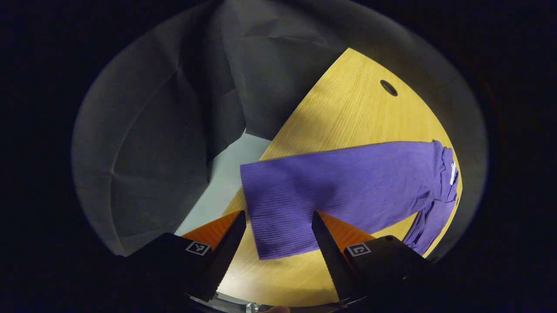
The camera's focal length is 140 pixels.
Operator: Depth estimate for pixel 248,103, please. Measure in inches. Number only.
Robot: 23.9
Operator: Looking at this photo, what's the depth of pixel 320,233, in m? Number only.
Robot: 0.113
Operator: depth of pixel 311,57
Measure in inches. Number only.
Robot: 14.4
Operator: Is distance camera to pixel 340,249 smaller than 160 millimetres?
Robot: yes
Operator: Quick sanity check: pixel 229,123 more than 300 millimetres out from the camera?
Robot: yes
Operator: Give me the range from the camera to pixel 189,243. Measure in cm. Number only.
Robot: 6.2
